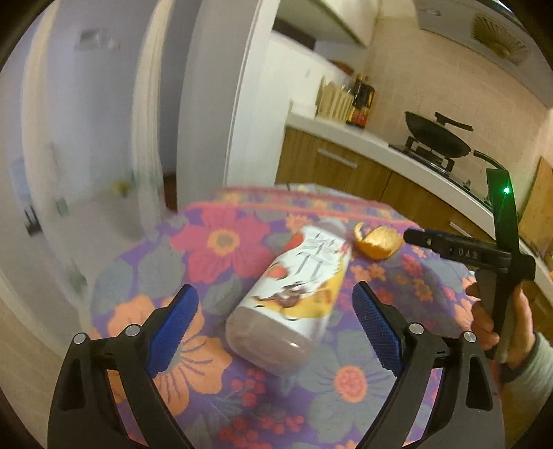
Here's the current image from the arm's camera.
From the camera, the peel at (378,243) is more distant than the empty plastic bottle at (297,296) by 12.5 cm.
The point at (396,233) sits 28.8 cm from the camera.
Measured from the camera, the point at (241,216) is 30.3 cm away.
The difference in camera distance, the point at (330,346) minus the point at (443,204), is -29.3 cm.
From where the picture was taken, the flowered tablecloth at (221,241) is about 25.4 cm away.
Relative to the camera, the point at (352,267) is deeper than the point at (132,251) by 5.2 cm.
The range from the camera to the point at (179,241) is 24.0 cm.
